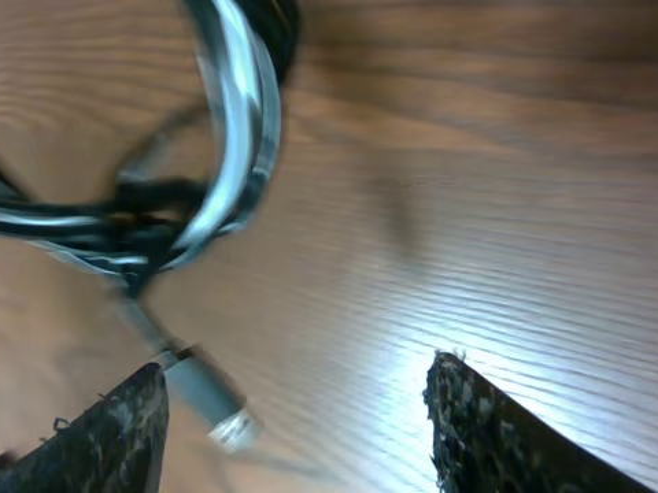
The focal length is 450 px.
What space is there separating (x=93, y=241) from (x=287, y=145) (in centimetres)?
12.7

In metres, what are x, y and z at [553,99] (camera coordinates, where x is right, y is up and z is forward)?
(0.083, 0.055, 0.173)

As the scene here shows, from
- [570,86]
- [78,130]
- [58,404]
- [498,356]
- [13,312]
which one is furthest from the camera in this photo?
[13,312]

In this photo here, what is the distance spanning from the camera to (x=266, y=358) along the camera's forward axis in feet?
0.86

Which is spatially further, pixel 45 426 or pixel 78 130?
pixel 45 426

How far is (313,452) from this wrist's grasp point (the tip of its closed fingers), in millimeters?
179

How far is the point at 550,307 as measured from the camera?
0.18 m

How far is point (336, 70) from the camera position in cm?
21.7

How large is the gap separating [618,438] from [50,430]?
0.49 meters

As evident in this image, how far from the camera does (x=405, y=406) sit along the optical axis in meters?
0.22

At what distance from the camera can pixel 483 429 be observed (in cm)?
7.2

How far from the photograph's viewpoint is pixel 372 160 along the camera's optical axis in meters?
0.21

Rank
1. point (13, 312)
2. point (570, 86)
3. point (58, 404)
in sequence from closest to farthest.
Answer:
point (570, 86) → point (58, 404) → point (13, 312)

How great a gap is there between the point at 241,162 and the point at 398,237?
10.7 centimetres

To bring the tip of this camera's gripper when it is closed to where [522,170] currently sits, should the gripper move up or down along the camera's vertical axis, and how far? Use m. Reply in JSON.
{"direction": "up", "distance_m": 0.064}

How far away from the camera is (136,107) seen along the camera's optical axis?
0.30 m

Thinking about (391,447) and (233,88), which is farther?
(391,447)

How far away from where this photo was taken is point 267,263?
0.25m

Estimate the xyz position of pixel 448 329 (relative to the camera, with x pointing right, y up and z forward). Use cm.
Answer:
(5.3, -3.7, 20.4)

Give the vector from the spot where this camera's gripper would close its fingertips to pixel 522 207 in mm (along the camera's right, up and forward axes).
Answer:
(85, 50, 88)

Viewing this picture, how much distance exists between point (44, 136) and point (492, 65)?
1.211ft

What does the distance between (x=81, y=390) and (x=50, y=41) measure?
30.8 cm

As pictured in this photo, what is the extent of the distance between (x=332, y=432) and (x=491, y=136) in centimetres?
17.0

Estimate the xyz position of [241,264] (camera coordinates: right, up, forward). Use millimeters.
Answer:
(-53, -11, 264)

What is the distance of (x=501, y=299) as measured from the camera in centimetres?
19.1

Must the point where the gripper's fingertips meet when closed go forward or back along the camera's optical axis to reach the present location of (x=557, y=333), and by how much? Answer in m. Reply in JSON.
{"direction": "forward", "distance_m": 0.087}

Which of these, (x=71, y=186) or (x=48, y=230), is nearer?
(x=48, y=230)
